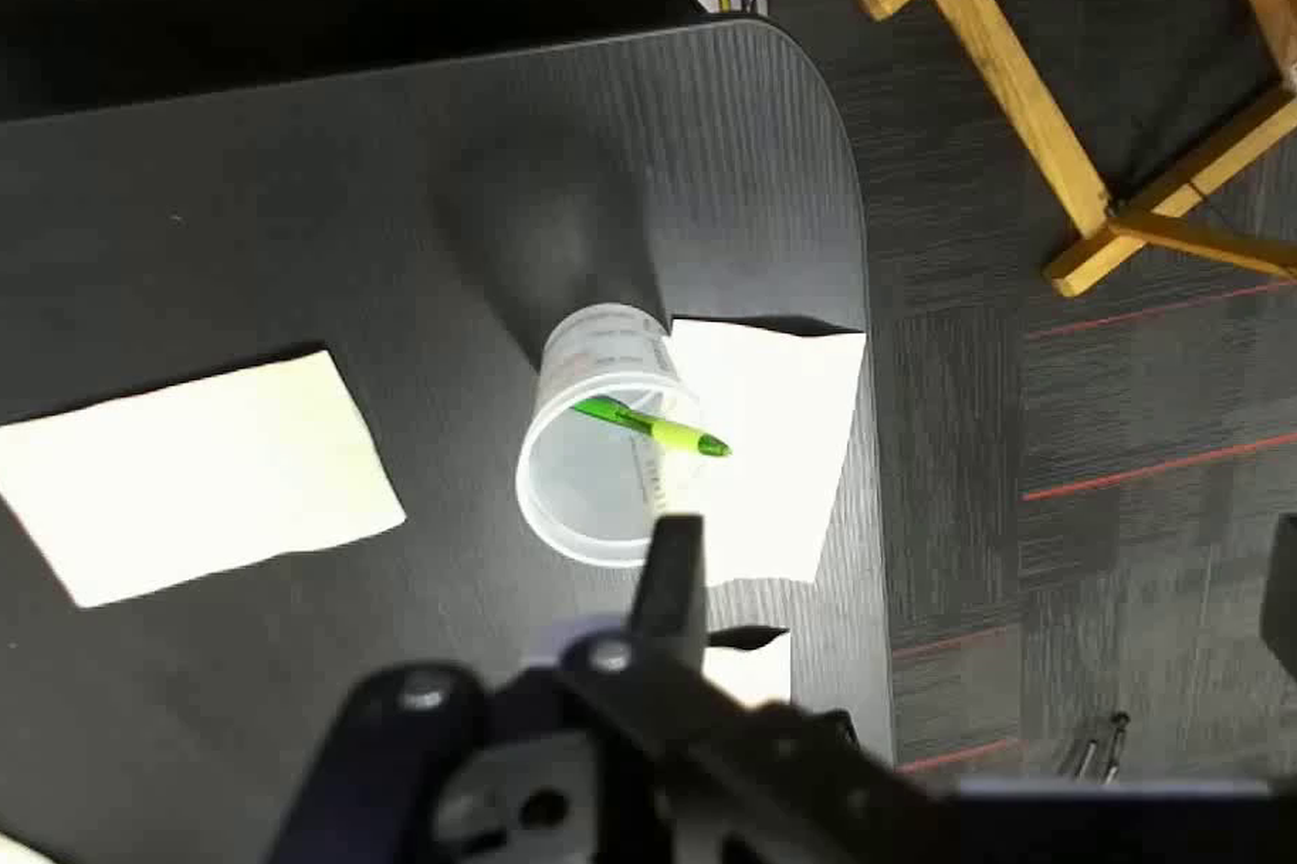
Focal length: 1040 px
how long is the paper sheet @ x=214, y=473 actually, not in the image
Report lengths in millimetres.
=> 168 mm or so.
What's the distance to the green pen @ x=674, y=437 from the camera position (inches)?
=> Estimated at 17.8 in.
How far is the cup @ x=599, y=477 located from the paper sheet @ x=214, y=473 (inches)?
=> The distance is about 7.6 in.
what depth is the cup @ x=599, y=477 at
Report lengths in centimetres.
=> It's about 50.6 cm away.
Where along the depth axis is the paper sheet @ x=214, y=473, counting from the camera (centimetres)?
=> Somewhere near 51.6 cm.
